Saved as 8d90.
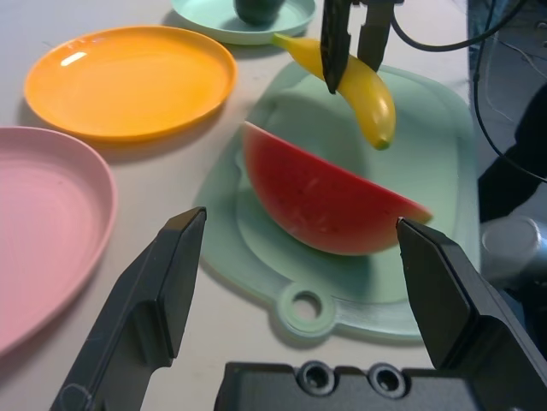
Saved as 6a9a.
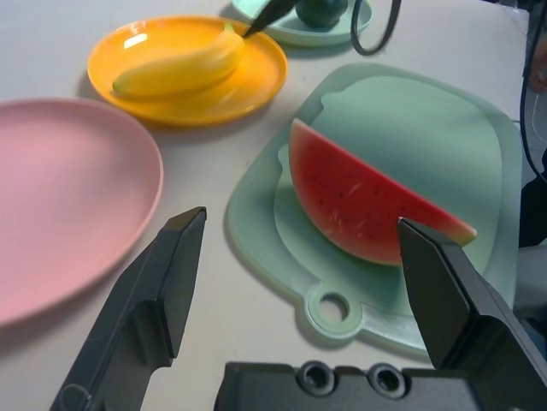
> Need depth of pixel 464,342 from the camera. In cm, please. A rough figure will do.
Its depth is about 8 cm.
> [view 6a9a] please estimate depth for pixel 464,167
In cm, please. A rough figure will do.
Around 28 cm.
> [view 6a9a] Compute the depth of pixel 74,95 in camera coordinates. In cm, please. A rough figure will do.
The depth is 32 cm.
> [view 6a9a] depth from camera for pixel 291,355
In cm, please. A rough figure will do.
Roughly 18 cm.
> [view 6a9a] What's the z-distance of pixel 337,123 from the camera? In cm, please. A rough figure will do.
32 cm or so.
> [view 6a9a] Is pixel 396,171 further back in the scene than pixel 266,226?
Yes
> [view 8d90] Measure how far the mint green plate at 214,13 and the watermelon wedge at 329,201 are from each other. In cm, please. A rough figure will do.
Looks like 40 cm.
